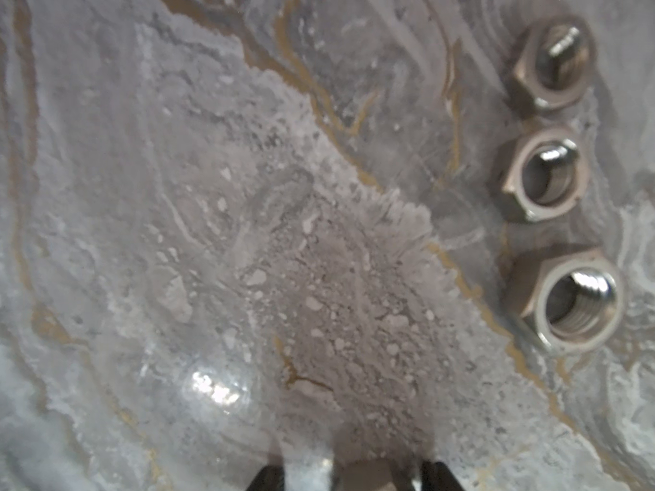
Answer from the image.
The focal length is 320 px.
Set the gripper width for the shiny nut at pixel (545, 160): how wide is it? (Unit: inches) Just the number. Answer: 0.8
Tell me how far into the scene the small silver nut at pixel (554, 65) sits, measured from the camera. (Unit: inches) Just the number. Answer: 2.9
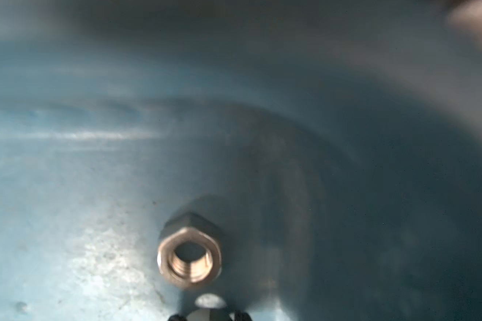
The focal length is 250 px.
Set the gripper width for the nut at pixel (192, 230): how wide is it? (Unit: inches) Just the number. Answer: 0.9
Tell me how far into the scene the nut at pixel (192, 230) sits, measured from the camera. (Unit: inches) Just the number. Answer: 3.4
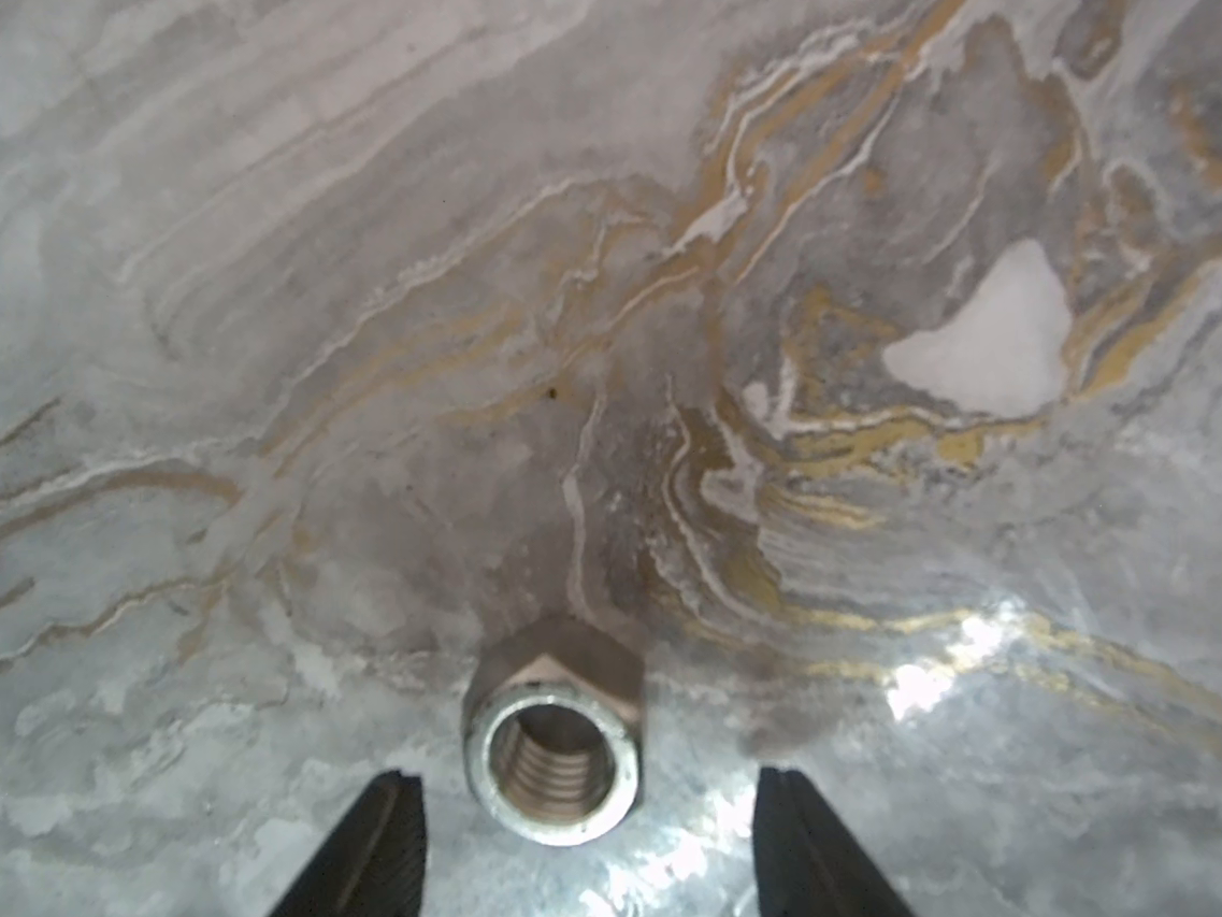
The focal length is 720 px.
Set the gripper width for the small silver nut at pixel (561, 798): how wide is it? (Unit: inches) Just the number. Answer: 0.9
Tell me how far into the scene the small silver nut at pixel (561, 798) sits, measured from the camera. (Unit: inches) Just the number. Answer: 3.9
